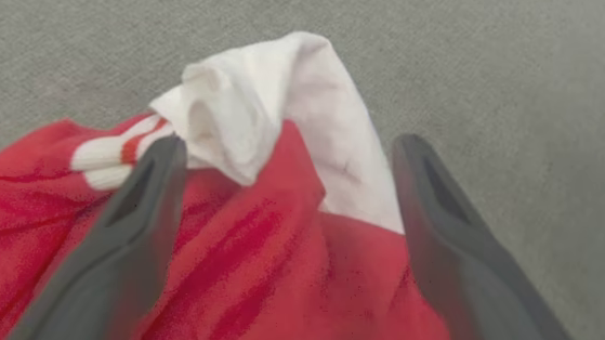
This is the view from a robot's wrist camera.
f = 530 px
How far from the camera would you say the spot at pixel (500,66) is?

0.323 m.

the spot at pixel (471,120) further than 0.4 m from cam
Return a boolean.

False

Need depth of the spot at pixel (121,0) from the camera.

0.270 m.

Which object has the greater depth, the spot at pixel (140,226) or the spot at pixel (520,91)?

The spot at pixel (520,91).

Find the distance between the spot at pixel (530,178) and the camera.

0.271 m.

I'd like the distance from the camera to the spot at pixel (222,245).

0.131 m.

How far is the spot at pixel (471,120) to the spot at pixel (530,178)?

0.042 m.

